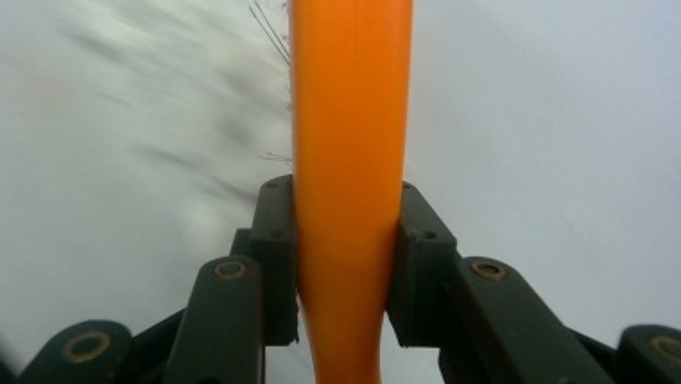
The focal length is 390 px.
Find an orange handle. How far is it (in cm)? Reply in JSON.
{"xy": [350, 4], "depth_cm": 6.9}
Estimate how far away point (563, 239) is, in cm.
20.6
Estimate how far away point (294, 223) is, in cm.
8.5
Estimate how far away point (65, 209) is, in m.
0.214
